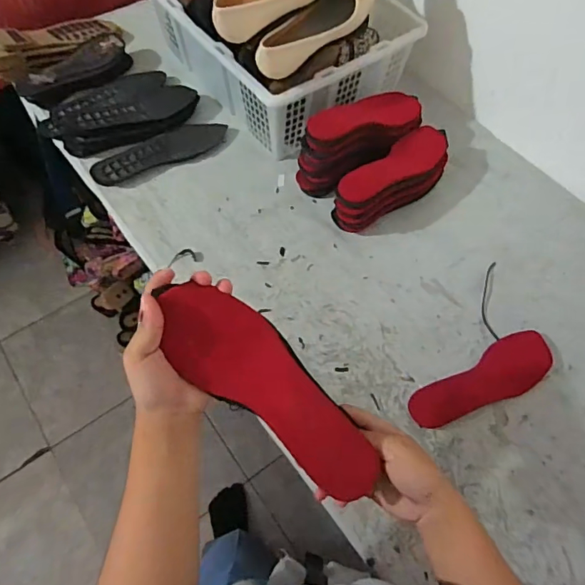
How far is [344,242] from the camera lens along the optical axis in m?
0.801

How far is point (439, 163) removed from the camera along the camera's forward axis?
2.748 ft

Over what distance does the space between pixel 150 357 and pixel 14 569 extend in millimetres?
1248

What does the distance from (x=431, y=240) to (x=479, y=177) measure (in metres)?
0.179

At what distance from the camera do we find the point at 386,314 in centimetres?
73.7

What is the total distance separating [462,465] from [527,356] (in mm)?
189

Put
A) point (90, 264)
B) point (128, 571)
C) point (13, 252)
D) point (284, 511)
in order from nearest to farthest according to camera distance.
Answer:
point (128, 571) → point (284, 511) → point (90, 264) → point (13, 252)

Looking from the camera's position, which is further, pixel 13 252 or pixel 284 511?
pixel 13 252

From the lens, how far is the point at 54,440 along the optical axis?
1369mm

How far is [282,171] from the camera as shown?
88.1 centimetres

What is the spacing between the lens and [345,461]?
1.320ft

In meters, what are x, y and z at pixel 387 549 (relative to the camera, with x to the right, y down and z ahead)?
(0.114, 0.310, 0.575)

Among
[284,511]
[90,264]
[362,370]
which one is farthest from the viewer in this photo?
[90,264]

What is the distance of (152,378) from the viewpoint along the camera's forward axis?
38.4 cm

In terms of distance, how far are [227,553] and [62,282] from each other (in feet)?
3.926

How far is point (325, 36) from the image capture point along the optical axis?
0.724 m

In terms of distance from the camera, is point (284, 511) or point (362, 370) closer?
point (362, 370)

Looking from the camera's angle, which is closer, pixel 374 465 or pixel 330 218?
pixel 374 465

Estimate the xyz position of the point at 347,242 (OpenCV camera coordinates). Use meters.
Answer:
(0.093, -0.083, 0.801)

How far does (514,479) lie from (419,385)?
0.166 m

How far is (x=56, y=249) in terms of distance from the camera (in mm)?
1609

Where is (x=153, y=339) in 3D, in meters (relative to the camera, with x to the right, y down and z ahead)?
(-0.112, 0.037, 0.381)

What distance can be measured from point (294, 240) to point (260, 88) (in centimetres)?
24.4
